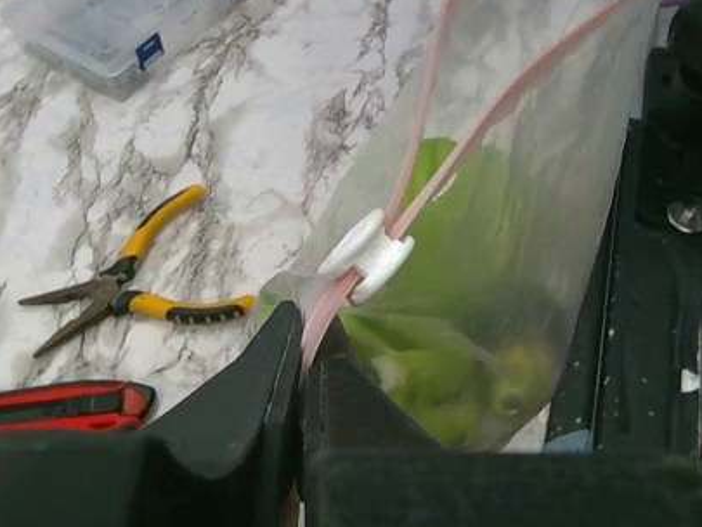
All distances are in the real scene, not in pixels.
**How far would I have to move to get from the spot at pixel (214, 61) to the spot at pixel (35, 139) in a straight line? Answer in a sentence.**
I get 16.5 cm.

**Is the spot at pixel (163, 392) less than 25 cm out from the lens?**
no

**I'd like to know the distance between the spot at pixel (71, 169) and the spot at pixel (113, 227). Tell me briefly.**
Roughly 7.2 cm in a straight line.

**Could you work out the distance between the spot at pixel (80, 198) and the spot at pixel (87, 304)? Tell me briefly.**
Best guess: 9.5 cm.

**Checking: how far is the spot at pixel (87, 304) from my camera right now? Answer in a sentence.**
It's about 46.0 cm away.

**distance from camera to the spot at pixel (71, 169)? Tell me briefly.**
52.5 cm from the camera.

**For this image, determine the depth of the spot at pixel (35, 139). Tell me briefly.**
About 54.2 cm from the camera.

